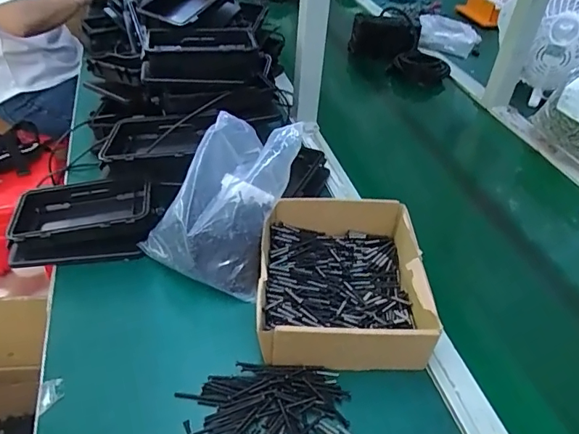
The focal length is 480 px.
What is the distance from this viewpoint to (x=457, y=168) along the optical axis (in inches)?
44.65

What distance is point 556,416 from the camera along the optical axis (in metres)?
1.12

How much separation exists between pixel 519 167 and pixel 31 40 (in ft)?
4.05

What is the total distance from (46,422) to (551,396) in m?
1.10

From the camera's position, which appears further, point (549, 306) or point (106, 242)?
point (549, 306)

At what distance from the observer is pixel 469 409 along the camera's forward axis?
1.649 feet

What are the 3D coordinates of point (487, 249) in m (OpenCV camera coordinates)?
(0.469, 0.077, 1.150)

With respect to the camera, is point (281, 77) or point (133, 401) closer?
point (133, 401)

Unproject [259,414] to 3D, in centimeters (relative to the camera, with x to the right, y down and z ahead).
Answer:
(-2.9, 19.1, 47.1)

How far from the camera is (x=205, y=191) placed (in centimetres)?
62.1

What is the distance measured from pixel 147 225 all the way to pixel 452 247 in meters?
0.82

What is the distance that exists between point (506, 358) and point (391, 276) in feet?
2.54

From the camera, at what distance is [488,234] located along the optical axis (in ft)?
3.72

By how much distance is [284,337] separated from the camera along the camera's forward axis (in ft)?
1.58

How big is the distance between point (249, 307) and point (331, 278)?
107mm

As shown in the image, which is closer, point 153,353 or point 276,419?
point 276,419

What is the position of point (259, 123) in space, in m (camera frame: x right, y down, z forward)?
(-0.048, -0.149, 0.776)

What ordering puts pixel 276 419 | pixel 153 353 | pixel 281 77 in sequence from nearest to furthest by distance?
pixel 276 419, pixel 153 353, pixel 281 77

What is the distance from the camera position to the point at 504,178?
106.6 centimetres

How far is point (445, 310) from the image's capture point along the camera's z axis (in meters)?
1.24

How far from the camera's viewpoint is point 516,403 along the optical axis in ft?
3.85

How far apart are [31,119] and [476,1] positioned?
1.31 metres

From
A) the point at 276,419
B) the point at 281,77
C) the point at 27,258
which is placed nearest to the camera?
the point at 276,419
